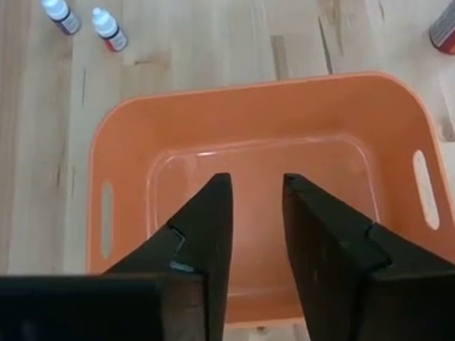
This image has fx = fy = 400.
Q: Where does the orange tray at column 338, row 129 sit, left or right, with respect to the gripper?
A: Right
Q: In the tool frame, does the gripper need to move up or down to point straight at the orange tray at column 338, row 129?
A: Down
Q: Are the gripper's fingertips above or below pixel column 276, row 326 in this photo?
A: Above
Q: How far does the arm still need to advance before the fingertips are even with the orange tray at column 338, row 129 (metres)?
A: About 0.184 metres
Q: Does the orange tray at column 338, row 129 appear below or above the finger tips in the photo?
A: Above
